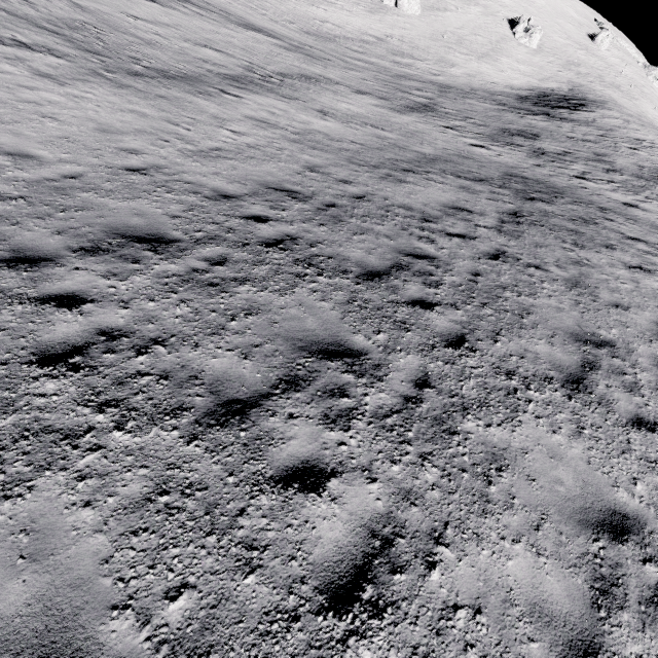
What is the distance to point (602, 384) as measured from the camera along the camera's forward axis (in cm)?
598

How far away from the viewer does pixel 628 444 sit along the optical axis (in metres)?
5.07

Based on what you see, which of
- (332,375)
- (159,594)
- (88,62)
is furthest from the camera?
(88,62)

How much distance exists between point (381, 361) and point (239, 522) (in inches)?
115

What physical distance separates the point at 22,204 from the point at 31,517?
5.82 m

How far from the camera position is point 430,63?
150ft

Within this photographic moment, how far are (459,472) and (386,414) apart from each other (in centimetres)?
110

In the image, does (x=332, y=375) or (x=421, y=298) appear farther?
(x=421, y=298)

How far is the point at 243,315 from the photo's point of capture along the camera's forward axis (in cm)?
517

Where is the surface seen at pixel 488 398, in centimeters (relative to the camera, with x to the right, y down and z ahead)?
(245, 106, 504)

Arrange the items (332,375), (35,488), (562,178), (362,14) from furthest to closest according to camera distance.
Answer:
(362,14) → (562,178) → (332,375) → (35,488)

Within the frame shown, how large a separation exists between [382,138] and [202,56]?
10296mm

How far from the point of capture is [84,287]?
192 inches

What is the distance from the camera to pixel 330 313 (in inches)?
223

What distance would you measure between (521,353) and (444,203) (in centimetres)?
667

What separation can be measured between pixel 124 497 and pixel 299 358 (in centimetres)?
254

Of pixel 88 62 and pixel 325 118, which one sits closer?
pixel 88 62

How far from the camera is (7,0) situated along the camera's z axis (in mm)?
12992

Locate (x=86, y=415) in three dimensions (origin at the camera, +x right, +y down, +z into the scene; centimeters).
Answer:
(-262, 94, 356)

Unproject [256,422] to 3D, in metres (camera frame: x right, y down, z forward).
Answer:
(-0.87, 1.11, 3.94)

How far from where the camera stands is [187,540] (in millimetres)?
2977

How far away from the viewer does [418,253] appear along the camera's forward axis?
26.1ft

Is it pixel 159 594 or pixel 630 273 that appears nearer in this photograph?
pixel 159 594
